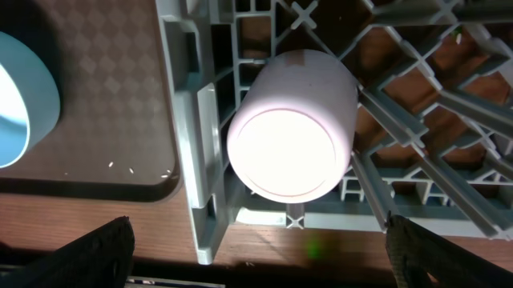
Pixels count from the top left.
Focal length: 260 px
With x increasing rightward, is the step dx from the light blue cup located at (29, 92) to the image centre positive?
yes
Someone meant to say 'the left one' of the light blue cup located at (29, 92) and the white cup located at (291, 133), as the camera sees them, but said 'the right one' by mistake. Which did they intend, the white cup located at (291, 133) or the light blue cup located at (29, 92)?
the light blue cup
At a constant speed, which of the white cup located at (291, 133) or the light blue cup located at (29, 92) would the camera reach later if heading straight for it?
the light blue cup
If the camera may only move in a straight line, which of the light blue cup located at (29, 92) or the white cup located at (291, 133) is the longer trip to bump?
the light blue cup
